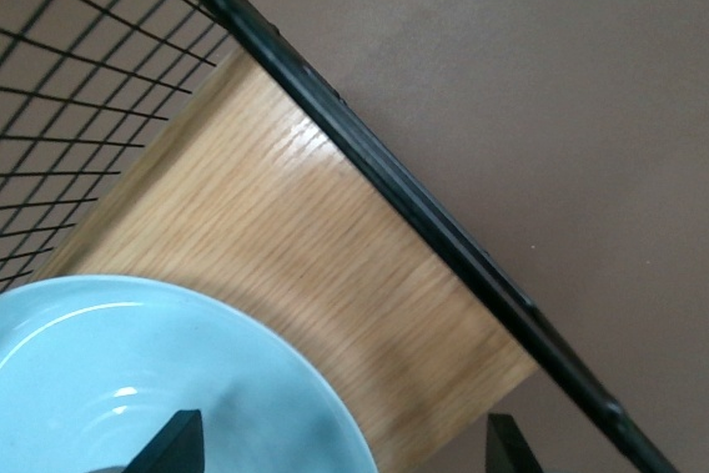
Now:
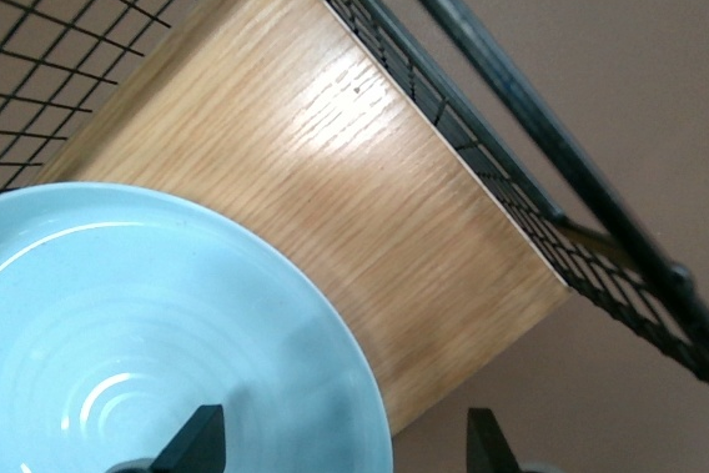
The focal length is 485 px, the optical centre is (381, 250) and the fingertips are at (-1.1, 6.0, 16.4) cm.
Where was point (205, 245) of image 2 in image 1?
[202, 320]
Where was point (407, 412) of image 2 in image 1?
[401, 468]
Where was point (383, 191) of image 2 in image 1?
[371, 266]
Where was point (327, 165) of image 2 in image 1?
[317, 243]
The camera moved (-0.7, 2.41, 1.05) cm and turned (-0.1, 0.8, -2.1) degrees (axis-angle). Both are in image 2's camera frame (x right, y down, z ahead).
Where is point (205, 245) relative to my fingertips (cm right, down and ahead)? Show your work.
Match in image 1: (202, 320)
Lens distortion: small
Without the rotation = (202, 320) rotated by (0.1, -0.8, 2.1) degrees = (192, 313)
Disparity in y = 313 - 245 = 68 px
Pixels from centre = 313 - 250 = 63 px
Depth = (focal length * move down - pixels from centre * move ahead) / disparity = (485 * 2.41 - 63 * 1.05) / 68 = (1168.85 - 66.15) / 68 = 1102.7 / 68 = 16.2 cm
Right of the camera = (x - centre x) * depth / focal length = (205 - 381) * 16.2 / 485 = -5.9 cm
Down from the camera = (y - centre y) * depth / focal length = (245 - 250) * 16.2 / 485 = -0.2 cm
From the fingertips = (right, down, depth) - fingertips = (-5.9, -0.2, 16.2) - (-1.1, 6.0, 16.4) = (-4.8, -6.2, -0.2) cm
Would the fingertips close on that exact spot? no
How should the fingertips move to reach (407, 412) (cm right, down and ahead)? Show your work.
Match in image 1: (401, 468)
Lens distortion: small
Without the rotation = (401, 468) rotated by (0.1, -0.8, 2.1) degrees = (386, 467)
Disparity in y = 467 - 412 = 55 px
Pixels from centre = 467 - 250 = 217 px
Depth = (focal length * move down - pixels from centre * move ahead) / disparity = (485 * 2.41 - 217 * 1.05) / 55 = (1168.85 - 227.85) / 55 = 941 / 55 = 17.1 cm
Right of the camera = (x - centre x) * depth / focal length = (407 - 381) * 17.1 / 485 = 0.9 cm
Down from the camera = (y - centre y) * depth / focal length = (412 - 250) * 17.1 / 485 = 5.7 cm
From the fingertips = (right, down, depth) - fingertips = (0.9, 5.7, 17.1) - (-1.1, 6.0, 16.4) = (2.0, -0.3, 0.7) cm
Would the fingertips close on that exact spot? maybe
